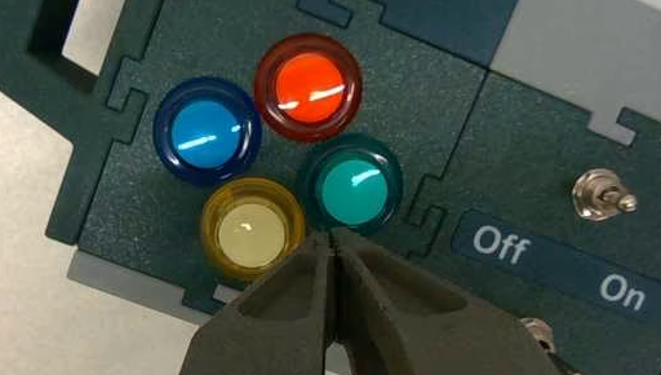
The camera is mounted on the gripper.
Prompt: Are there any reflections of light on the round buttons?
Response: Yes, bright white glints.

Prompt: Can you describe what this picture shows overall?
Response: A gripper reaches in from the bottom edge over a dark panel made of interlocking pieces. The panel has a cluster of four round colored buttons, and to the right are metal toggle switches beside a label reading Off and On. A pale surface shows at the left.

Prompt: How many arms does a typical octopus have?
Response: A typical octopus has eight arms.

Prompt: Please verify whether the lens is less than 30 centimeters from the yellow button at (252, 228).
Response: Yes.

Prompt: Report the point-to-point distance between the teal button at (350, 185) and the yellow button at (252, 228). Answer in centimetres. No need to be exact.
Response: 3

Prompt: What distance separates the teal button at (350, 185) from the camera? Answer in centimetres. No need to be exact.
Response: 17

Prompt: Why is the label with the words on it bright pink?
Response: It isn't pink; it's dark blue.

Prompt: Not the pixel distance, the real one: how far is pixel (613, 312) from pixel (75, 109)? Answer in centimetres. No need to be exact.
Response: 19

